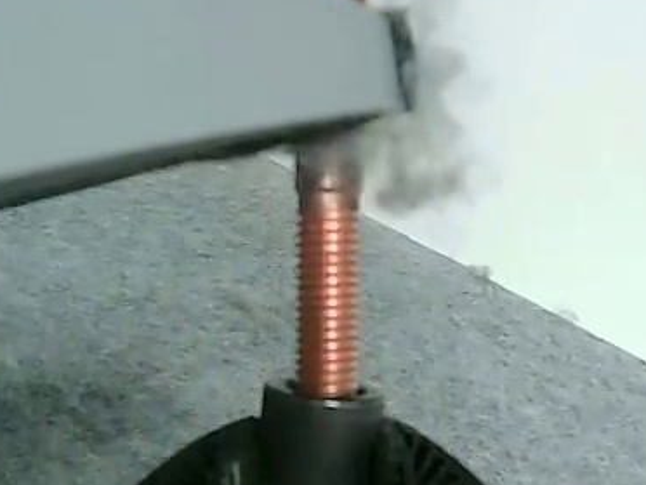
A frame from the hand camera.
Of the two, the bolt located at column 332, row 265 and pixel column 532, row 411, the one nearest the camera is the bolt located at column 332, row 265.
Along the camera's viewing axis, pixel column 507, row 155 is 47.6 centimeters out.
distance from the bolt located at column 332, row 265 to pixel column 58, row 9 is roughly 6.5 centimeters
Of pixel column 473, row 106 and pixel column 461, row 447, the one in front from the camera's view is pixel column 461, row 447.
